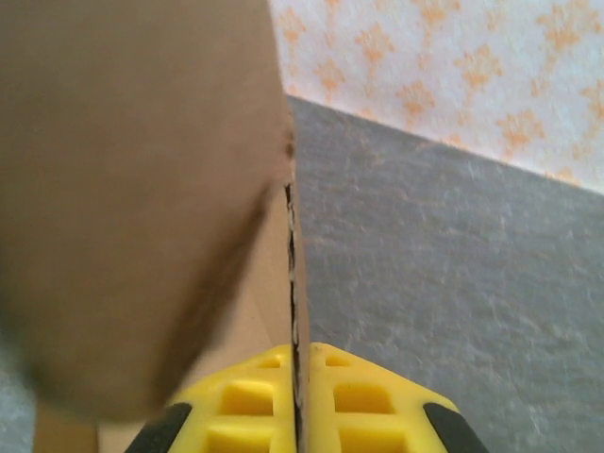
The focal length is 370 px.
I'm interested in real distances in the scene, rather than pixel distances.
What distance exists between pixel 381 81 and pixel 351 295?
339 millimetres

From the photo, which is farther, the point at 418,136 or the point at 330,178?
the point at 418,136

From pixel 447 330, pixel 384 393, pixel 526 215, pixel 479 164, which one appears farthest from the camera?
pixel 479 164

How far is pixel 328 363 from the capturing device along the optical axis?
0.081m

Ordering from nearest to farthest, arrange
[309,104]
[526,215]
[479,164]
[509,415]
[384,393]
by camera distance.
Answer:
[384,393] → [509,415] → [526,215] → [479,164] → [309,104]

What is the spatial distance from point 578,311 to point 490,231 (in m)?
0.109

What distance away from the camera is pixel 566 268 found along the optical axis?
36.4 centimetres

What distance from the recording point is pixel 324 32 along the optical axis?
0.541 m

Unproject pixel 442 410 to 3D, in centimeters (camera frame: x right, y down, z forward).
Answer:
(2.3, 3.2, 6.2)

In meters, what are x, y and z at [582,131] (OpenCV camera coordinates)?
(0.327, -0.108, 0.431)

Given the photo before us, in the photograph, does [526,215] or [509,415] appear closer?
[509,415]

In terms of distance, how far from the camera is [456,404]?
28.2 centimetres

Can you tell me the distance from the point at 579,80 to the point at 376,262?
0.305 meters

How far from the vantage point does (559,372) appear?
29.6 cm

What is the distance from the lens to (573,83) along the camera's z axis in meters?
0.407

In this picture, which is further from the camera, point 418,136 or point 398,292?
point 418,136

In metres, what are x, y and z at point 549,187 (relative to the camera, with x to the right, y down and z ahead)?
(0.297, -0.044, 0.445)

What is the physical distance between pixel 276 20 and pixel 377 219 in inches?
14.66

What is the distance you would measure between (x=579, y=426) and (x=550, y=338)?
68mm

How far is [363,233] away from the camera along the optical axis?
1.322 ft

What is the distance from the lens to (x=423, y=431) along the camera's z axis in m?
0.056

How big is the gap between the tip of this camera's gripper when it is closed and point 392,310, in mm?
261

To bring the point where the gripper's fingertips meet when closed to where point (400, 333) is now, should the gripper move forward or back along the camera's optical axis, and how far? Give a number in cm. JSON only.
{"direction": "forward", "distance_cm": 23.0}

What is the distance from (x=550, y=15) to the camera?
1.255ft

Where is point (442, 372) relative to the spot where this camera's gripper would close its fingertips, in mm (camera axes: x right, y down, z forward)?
(111, 86, 205)

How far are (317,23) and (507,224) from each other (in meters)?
0.383

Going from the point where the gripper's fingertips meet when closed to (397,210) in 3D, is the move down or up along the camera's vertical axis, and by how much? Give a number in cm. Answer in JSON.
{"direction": "up", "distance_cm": 5.0}
